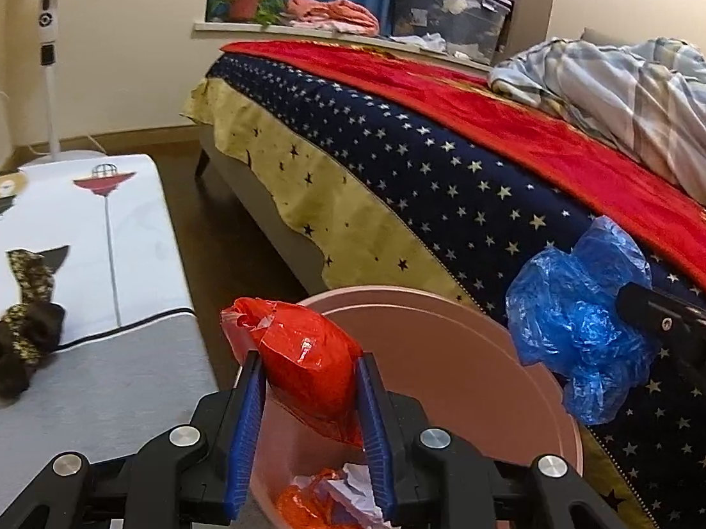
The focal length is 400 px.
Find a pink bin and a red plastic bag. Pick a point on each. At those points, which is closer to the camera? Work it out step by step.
Pink bin: pixel (438, 350), depth ~ 34.0 cm
Red plastic bag: pixel (310, 356), depth ~ 10.7 cm
Compare the depths: 10.7 < 34.0
Closer: red plastic bag
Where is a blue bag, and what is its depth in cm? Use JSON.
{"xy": [566, 325], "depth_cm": 14.1}
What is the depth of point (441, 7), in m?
1.832
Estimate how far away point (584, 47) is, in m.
0.606
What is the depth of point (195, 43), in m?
1.307
